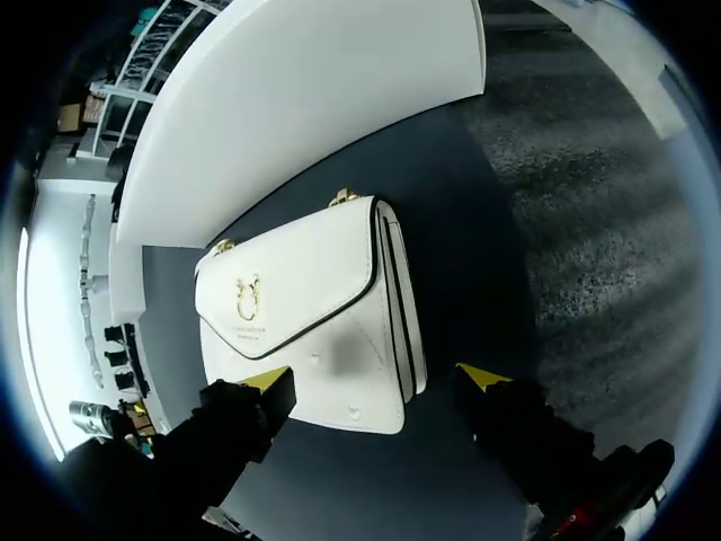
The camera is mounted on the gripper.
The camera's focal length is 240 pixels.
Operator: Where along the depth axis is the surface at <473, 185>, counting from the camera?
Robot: Looks like 0.143m.
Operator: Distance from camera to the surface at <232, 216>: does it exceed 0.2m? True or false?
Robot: true
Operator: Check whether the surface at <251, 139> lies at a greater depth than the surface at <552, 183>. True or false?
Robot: true
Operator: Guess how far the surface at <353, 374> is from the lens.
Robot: Estimated at 0.116m.
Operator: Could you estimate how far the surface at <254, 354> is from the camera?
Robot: Its depth is about 0.139m.
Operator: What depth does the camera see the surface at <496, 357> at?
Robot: 0.139m from the camera.
